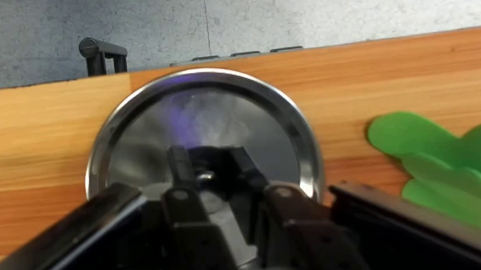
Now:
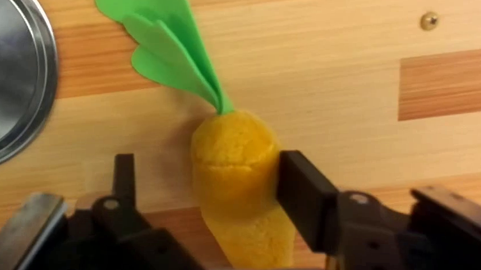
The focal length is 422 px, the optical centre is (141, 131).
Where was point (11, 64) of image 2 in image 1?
hidden
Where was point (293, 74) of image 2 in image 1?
out of view
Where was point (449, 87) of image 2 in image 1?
out of view
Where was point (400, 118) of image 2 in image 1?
out of view
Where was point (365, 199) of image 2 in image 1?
on the gripper
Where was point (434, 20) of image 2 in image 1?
out of view
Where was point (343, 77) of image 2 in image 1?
out of view
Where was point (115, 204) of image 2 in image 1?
on the gripper
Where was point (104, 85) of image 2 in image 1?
hidden
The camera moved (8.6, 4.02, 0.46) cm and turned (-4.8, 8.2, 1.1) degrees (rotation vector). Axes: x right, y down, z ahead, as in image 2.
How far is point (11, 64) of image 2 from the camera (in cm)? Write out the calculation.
Match in image 1: hidden, so can't triangulate
Depth ≈ 18.4 cm
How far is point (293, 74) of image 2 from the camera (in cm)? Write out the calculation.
Match in image 1: out of view, so can't triangulate
Depth ≈ 19.1 cm
